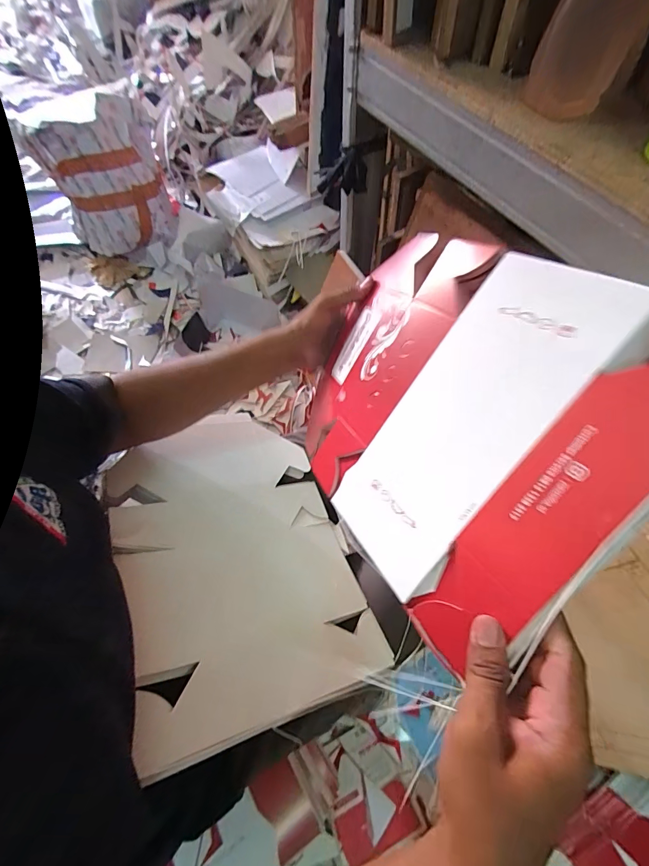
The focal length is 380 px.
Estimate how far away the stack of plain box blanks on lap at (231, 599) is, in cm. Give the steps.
Endpoints: (151, 443), (276, 728)
Physical size ≈ 37.6 cm
Apparent size = √((276 - 151)² + (728 - 443)²) = 311 px
Distance from the camera = focal length × physical size / apparent size = 380 × 37.6 / 311 = 45.9 cm
